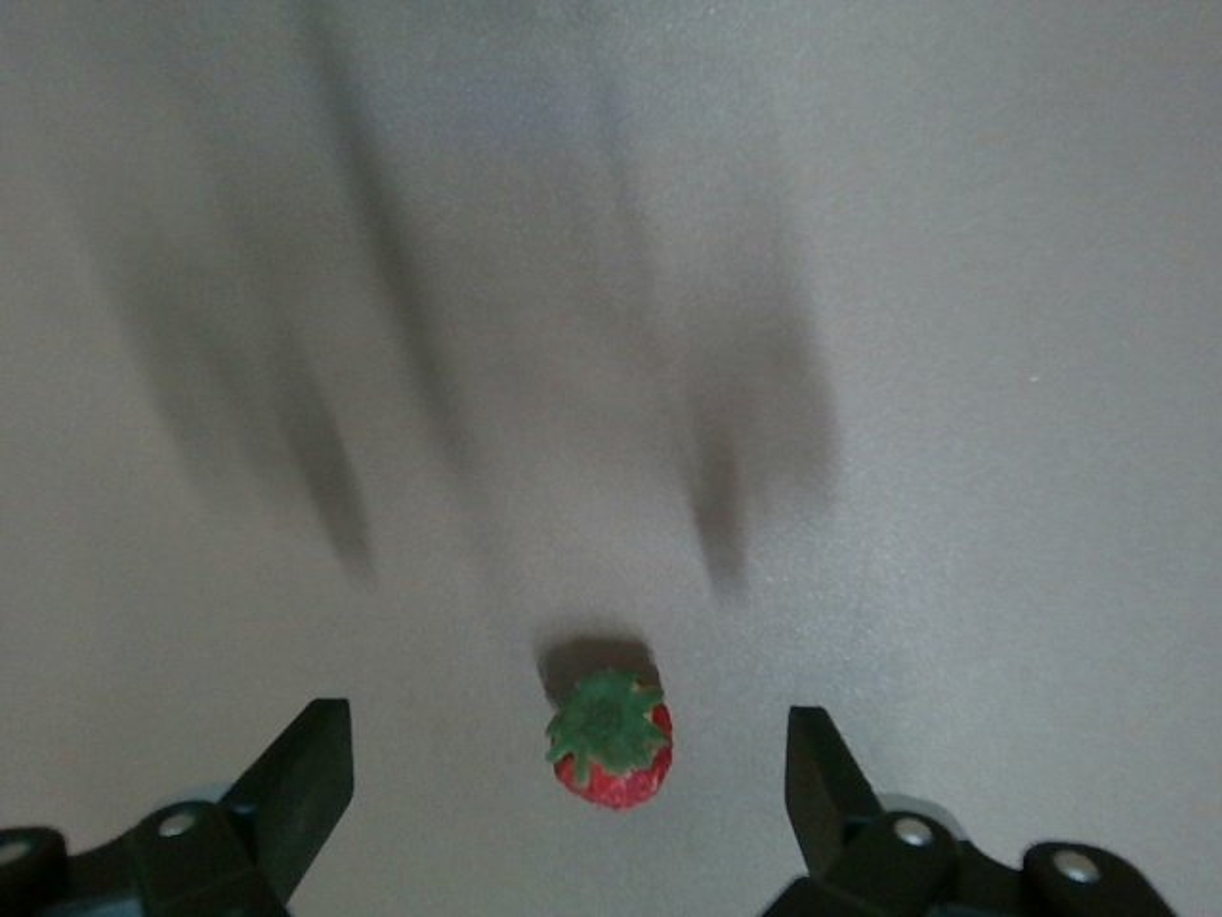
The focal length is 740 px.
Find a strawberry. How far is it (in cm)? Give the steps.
Location: (608, 734)
Edges: (580, 796), (646, 684)
Size in the image = sqrt((646 - 580)^2 + (796 - 684)^2) = 130 px
Physical size: about 3.2 cm
Distance from the camera = focal length * physical size / size in the image = 740 * 3.2 / 130 = 18.2 cm
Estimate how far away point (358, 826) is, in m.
0.22
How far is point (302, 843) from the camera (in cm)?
12.8
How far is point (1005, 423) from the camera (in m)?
0.17
